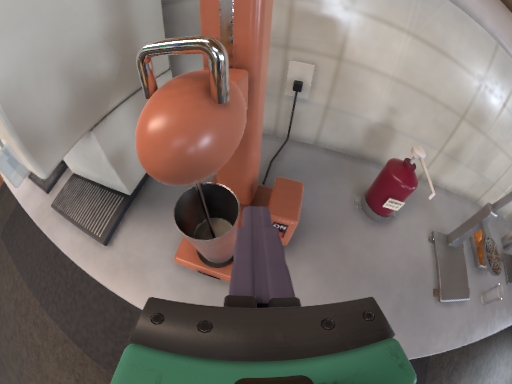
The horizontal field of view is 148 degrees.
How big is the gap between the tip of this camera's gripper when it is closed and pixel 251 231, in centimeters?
4.5

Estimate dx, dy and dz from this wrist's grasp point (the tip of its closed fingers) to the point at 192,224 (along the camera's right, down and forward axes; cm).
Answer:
(-11.2, 3.8, 16.9)

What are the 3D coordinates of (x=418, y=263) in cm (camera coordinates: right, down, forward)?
(45.0, 19.8, 39.3)

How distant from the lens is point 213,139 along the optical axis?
141 mm

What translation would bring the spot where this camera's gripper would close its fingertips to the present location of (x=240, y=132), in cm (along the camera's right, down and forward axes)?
(-1.4, -7.3, 0.4)

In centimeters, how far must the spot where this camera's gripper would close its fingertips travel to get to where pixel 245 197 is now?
25.6

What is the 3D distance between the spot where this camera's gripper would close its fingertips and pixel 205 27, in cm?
21.9

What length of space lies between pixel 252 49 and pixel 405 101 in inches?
19.53

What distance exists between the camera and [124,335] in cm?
86.9

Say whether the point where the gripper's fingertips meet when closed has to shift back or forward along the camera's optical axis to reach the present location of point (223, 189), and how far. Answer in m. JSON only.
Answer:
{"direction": "forward", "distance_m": 0.135}

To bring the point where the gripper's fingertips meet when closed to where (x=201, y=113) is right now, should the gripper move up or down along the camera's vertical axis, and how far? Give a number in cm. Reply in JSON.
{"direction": "up", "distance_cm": 7.6}

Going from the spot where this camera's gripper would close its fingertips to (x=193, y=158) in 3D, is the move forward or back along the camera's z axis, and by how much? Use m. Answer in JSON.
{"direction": "back", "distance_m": 0.030}

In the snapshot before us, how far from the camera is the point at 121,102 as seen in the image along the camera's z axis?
1.134ft

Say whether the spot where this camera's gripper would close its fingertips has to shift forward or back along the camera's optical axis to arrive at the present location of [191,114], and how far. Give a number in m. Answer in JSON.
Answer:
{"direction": "back", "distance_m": 0.040}

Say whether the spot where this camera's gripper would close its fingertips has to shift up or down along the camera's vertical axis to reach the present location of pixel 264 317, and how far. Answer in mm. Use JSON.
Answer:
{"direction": "down", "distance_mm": 18}

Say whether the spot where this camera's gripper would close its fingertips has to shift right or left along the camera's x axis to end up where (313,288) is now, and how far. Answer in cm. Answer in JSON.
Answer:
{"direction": "right", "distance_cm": 12.1}

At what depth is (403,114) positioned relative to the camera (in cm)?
44.4

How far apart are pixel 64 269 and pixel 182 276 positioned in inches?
67.22

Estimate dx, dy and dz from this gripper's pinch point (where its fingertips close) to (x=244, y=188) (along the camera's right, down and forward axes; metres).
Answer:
(-0.023, -0.027, 0.229)

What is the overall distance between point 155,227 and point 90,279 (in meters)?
1.347
